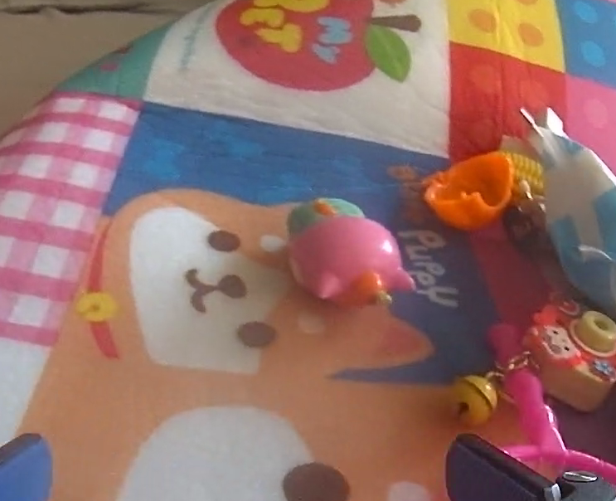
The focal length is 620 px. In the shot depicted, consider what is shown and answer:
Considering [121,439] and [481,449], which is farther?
[121,439]

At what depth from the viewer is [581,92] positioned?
45.4cm

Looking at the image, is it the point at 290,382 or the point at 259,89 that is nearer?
the point at 290,382

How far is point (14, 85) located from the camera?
71.6 cm

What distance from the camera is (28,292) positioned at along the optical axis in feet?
0.854

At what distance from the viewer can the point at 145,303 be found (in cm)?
27.2

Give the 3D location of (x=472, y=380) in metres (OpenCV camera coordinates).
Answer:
(0.068, 0.051, 0.242)

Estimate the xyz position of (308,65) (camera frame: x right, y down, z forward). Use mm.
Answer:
(2, -127, 415)

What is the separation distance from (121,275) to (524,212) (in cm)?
23.4

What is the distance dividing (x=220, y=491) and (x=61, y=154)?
0.219 metres

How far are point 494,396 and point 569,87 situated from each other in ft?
1.035

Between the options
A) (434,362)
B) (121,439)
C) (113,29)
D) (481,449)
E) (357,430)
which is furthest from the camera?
(113,29)

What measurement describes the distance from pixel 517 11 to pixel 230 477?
0.430 metres

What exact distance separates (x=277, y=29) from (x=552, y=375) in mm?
304

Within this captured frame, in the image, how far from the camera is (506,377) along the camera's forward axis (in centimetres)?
24.1

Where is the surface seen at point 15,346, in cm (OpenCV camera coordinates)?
(-12.1, 3.9, 23.5)

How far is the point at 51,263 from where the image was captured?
27.6 cm

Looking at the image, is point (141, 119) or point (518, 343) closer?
point (518, 343)

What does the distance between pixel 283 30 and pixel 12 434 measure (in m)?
0.331

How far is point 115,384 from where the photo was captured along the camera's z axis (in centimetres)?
23.0

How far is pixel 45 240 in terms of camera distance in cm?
28.5

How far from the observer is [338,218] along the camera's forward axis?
285 millimetres

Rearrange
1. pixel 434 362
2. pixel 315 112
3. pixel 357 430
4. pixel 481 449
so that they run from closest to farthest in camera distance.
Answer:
pixel 481 449, pixel 357 430, pixel 434 362, pixel 315 112
